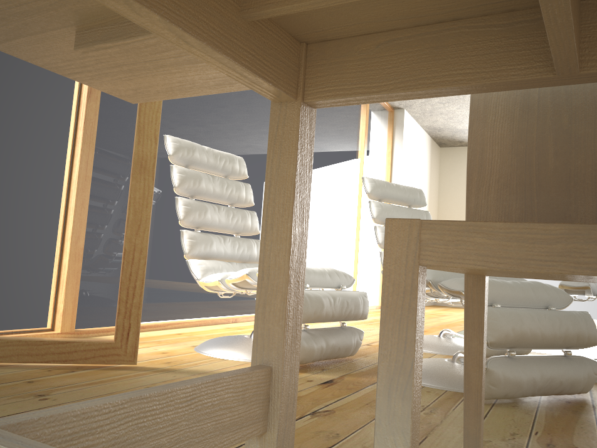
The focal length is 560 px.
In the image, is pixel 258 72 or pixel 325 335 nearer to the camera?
pixel 258 72

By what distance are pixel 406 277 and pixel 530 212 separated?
420 millimetres

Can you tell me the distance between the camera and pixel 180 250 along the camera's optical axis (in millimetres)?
3206

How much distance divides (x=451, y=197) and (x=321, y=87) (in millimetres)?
8094

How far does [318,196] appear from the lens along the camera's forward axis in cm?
495

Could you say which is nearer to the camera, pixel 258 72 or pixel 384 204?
pixel 258 72

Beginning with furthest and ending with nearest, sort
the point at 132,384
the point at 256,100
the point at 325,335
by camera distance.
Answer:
the point at 256,100 > the point at 325,335 > the point at 132,384

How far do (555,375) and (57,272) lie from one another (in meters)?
1.69

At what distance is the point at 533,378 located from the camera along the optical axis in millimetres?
1796

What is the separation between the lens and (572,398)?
1960 mm

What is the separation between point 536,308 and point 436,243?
5.25 feet

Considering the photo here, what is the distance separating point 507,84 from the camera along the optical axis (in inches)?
28.0

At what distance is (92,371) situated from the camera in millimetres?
1822

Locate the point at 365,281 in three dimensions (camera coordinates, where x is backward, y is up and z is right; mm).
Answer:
(-6146, -630, 741)

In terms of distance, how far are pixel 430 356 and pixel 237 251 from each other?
3.57ft

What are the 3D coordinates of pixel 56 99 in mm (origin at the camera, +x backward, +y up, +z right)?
(-1879, 426, -829)

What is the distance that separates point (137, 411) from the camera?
1.89ft

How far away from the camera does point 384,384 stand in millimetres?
604

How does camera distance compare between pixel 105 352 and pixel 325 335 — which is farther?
pixel 325 335

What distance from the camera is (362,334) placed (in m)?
2.48

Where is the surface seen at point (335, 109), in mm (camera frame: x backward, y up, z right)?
(-5256, 1087, 354)

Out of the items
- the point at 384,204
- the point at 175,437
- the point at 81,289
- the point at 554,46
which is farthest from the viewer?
the point at 384,204

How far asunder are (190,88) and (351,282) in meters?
1.59
